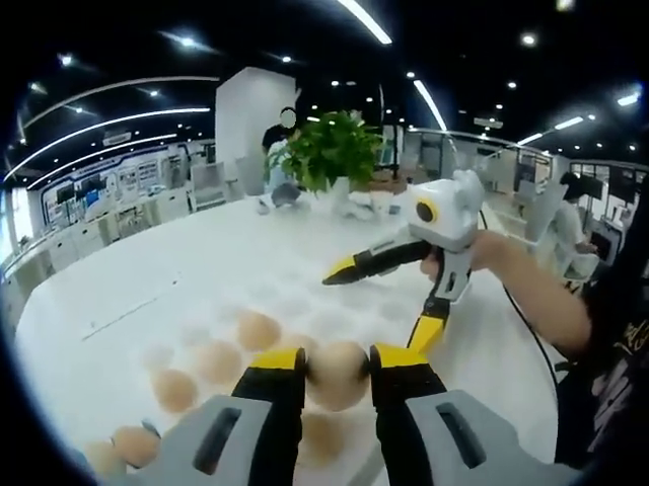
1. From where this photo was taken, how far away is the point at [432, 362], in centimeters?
18.0 centimeters
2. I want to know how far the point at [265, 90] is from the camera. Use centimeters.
259.0 centimeters
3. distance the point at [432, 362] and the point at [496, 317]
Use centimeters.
13.4 centimeters
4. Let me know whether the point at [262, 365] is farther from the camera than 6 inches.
no
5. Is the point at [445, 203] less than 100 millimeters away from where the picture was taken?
no
